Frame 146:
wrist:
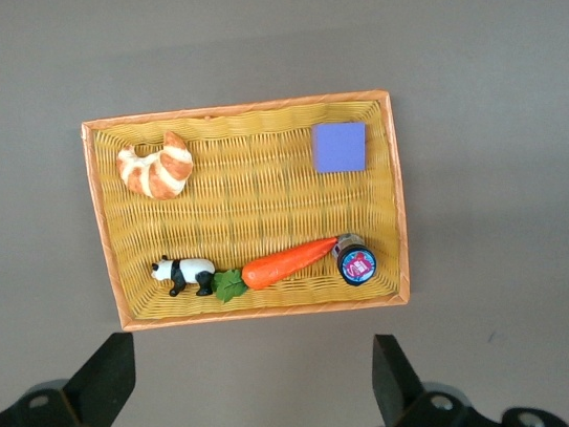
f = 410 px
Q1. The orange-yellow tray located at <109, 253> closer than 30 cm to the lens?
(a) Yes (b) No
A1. (b)

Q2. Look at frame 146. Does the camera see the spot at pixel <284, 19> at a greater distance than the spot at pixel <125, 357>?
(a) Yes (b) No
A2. (a)

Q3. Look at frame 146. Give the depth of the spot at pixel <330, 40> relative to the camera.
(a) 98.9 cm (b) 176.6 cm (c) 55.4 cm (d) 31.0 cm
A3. (c)

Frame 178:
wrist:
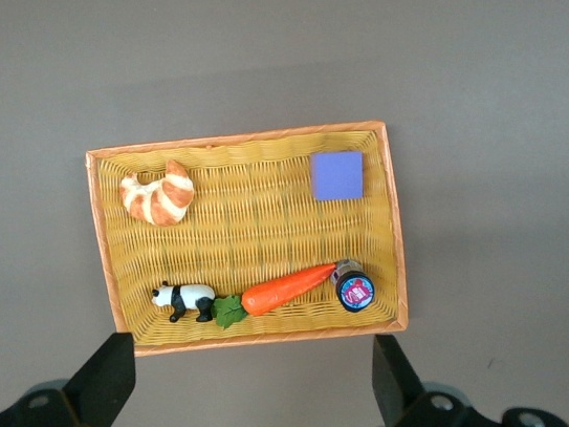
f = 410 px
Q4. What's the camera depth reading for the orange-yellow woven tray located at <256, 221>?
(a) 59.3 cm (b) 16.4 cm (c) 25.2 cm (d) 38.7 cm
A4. (a)

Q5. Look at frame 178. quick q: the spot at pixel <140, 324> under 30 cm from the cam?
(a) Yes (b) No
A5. (b)

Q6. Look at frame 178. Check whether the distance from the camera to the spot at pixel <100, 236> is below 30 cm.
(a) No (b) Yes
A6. (a)

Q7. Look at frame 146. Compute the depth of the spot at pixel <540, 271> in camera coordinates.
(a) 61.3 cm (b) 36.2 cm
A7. (a)

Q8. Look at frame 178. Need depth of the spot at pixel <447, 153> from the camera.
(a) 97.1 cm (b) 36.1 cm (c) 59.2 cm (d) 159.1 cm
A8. (c)

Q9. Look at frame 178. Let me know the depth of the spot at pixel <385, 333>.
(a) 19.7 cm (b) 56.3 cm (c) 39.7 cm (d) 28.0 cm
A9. (b)

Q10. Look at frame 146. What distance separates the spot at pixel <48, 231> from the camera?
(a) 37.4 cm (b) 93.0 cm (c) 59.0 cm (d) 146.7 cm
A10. (c)

